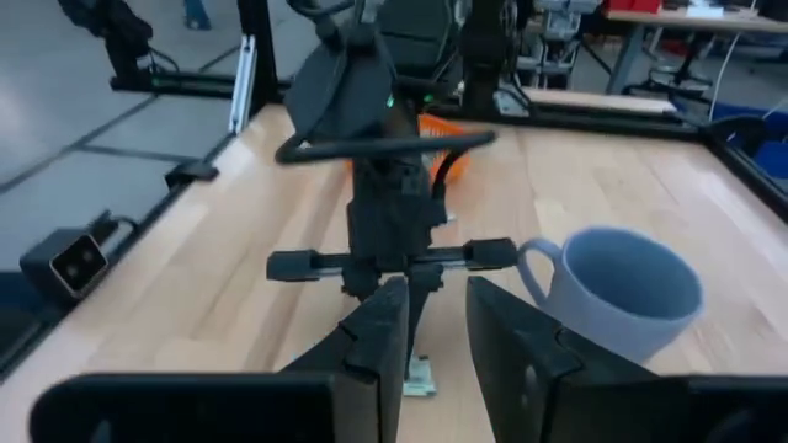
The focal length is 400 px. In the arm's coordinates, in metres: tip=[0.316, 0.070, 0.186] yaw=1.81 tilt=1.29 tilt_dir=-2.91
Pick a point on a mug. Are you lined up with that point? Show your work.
Mug: at (622, 289)
Going straight down, the gripper lands: below the image
Gap right in the image ≈ 0.162 m
Gap up in the image ≈ 0.131 m
Image right, in the arm's axes = (cos(yaw), sin(yaw)) = (cos(1.81), sin(1.81)) = (-0.237, 0.972)
Image up, in the arm's axes = (-sin(yaw), cos(yaw)) = (-0.972, -0.237)
Move = gap right × image right + gap up × image up = 0.162 × (-0.237, 0.972) + 0.131 × (-0.972, -0.237) = (-0.166, 0.126) m
New position = tip + move = (0.316, 0.070) + (-0.166, 0.126) = (0.150, 0.196) m
Length of the move = √((-0.166)² + 0.126²) = 0.208 m
Lined up (within 0.02 m)? 0.208 ≥ 0.02, so no
